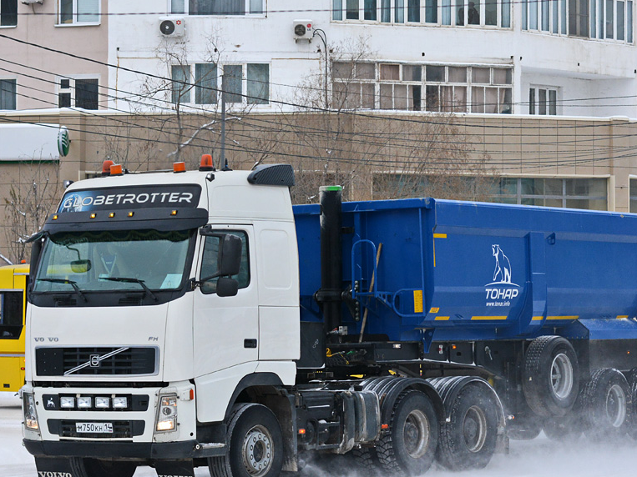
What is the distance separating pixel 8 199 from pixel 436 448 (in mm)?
26378

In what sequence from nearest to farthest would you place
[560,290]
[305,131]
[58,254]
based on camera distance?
[58,254]
[560,290]
[305,131]

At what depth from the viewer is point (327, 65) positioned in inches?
1528

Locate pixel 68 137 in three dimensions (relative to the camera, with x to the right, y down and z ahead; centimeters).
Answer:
(-735, -298, 3812)

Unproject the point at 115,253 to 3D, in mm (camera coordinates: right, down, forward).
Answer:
(-1902, 136, 12200)

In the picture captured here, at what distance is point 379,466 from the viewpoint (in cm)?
1387

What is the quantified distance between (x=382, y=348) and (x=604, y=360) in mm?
3968

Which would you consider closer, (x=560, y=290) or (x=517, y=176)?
(x=560, y=290)

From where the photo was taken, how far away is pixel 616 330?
17.0m

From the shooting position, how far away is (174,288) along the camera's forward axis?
467 inches

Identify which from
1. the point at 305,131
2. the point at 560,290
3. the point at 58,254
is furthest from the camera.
the point at 305,131

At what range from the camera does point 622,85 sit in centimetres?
4438

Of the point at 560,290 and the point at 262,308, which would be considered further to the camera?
the point at 560,290

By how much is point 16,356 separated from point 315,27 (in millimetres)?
17716

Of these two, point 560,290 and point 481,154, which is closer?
point 560,290

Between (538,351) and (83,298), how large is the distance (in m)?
6.14

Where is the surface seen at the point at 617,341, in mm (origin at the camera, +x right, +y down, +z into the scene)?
(3994, 1380, 17125)

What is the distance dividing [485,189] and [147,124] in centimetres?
1035

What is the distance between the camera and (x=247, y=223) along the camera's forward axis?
12.6 metres

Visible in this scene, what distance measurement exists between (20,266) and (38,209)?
11489mm

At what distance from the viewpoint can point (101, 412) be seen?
11976 mm

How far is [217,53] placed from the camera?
129 ft

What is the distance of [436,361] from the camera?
1471 centimetres
